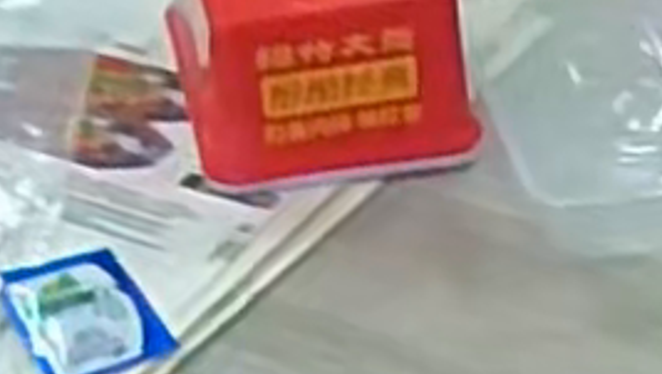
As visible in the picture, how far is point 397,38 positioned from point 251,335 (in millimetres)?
127

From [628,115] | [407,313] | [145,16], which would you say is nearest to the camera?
[407,313]

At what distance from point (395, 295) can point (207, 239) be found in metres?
0.07

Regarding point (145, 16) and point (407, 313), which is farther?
point (145, 16)

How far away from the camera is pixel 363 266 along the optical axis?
58.0 centimetres

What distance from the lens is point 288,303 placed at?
564mm

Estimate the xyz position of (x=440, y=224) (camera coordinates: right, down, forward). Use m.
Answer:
(0.041, 0.014, 0.600)

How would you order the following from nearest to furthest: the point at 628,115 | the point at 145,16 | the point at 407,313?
1. the point at 407,313
2. the point at 628,115
3. the point at 145,16

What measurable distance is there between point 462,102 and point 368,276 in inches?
3.47

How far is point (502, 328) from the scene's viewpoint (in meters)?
0.55

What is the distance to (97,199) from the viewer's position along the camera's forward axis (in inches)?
23.93

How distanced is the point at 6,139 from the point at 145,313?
4.96 inches

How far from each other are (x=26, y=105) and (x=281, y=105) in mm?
126

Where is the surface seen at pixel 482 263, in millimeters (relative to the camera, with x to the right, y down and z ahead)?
(55, 28, 579)

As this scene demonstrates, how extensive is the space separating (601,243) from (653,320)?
0.05 meters

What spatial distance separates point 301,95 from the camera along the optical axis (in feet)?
1.95

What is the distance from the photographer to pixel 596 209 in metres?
0.60

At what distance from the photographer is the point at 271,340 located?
55.0 cm

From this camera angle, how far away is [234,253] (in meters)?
0.58

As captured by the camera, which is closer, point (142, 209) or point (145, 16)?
point (142, 209)

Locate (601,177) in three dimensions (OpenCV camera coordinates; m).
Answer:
(0.105, -0.004, 0.610)

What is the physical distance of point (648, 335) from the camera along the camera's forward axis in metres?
0.54
